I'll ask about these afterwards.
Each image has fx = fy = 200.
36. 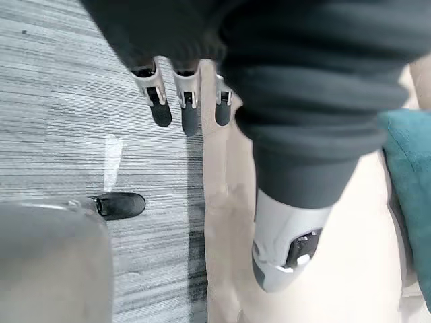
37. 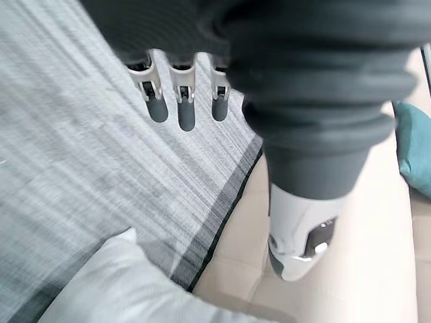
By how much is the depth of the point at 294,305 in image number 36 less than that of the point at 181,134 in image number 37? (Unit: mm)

263 millimeters.

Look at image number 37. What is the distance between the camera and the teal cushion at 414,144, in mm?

733 millimeters.

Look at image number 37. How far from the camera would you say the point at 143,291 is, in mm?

272 millimeters.

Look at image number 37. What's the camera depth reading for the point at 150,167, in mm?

476 millimeters.

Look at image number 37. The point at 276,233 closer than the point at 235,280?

Yep.

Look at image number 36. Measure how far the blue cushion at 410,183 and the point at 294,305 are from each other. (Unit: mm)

305 millimeters.

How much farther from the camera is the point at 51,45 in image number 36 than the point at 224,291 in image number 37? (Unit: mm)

150 millimeters.

